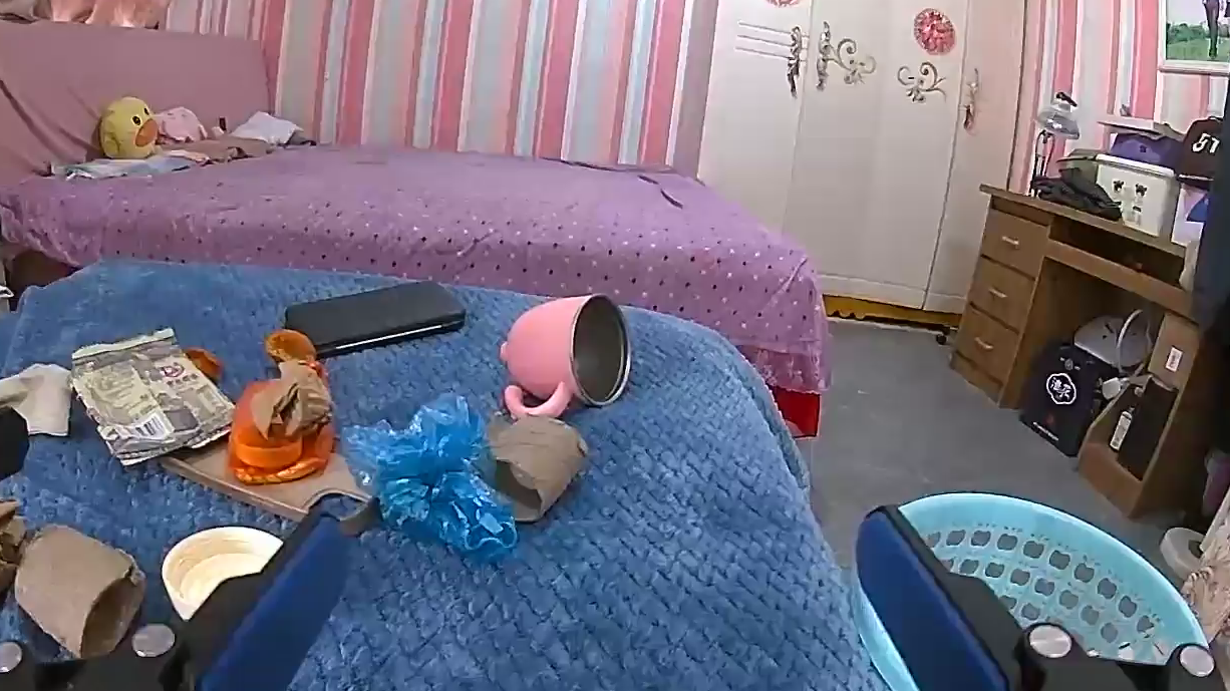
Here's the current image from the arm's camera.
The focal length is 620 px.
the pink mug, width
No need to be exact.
10 cm
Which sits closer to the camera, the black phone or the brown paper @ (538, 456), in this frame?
The brown paper
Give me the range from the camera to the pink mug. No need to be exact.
40 cm
